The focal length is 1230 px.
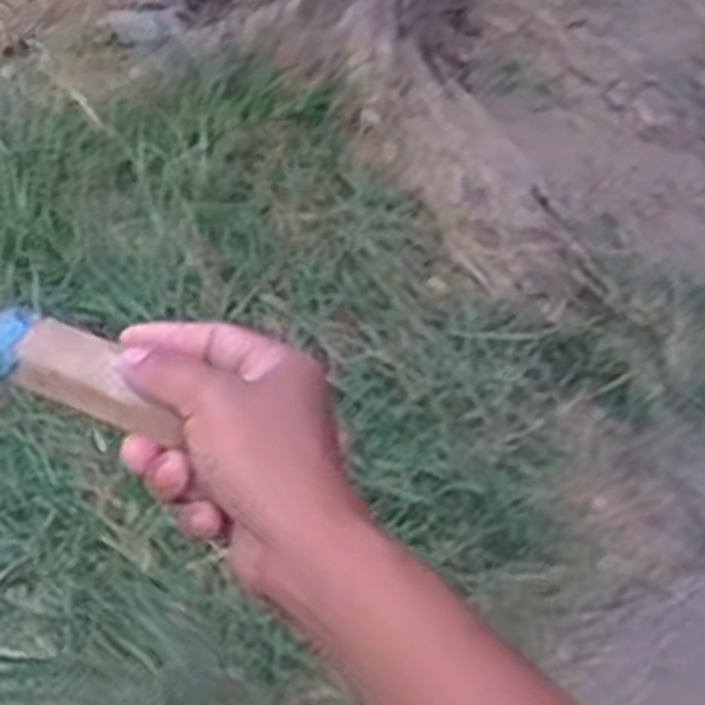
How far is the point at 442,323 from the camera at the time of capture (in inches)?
70.69

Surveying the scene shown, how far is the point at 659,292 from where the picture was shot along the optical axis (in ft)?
6.469

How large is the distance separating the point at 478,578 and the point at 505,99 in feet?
3.097

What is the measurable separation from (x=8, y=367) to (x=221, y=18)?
148.5cm

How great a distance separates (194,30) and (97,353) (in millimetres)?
1489

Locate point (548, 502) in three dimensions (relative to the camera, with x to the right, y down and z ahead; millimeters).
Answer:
(247, 190, 1679)

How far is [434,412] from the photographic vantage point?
169.5cm

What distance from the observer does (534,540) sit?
1639 millimetres

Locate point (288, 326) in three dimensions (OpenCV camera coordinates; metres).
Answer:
(-0.087, -0.036, 1.657)

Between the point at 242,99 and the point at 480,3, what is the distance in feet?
1.865

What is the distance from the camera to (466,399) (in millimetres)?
1729

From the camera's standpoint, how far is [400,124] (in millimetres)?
1985

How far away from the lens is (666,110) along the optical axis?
90.41 inches

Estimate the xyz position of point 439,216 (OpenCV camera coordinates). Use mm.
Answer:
(130, -210, 1913)

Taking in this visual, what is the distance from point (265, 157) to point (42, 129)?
1.141 feet

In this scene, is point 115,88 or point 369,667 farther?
point 115,88

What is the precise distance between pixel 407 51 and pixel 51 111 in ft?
2.111

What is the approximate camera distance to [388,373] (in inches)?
66.85

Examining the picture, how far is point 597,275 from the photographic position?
6.371 ft
